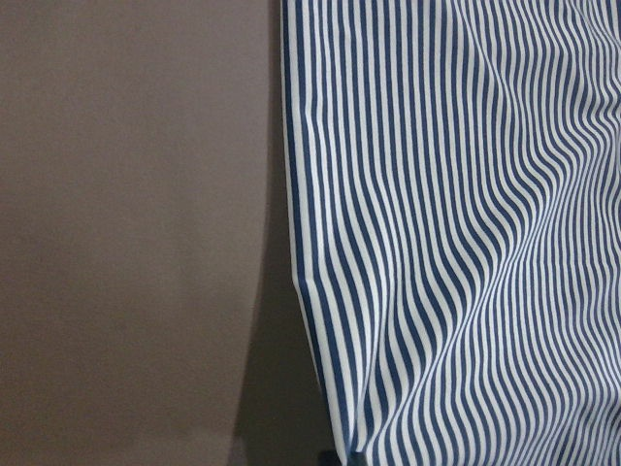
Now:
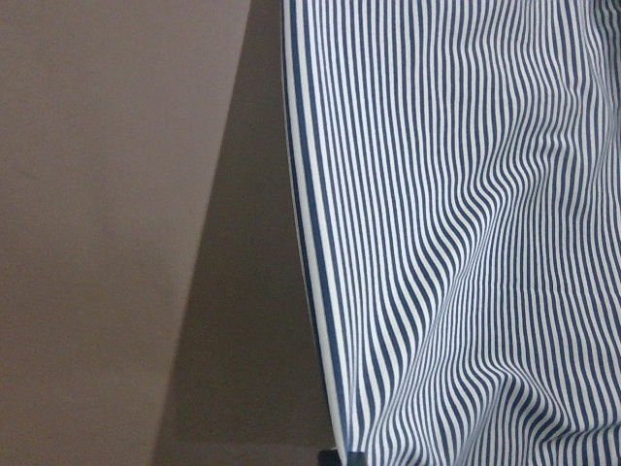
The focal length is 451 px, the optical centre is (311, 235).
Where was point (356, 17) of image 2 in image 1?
out of view
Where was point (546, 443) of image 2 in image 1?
out of view
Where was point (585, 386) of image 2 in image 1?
out of view
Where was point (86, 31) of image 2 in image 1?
out of view
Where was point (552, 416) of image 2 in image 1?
out of view
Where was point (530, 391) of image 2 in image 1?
out of view
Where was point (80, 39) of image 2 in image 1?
out of view
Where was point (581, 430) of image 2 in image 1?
out of view
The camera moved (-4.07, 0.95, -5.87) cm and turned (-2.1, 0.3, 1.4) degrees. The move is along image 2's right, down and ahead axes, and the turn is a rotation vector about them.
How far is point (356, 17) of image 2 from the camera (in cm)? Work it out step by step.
In image 1: out of view, so can't triangulate
Depth by eye: about 21.3 cm
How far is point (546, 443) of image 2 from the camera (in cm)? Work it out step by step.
In image 1: out of view, so can't triangulate
Depth by eye: about 23.8 cm
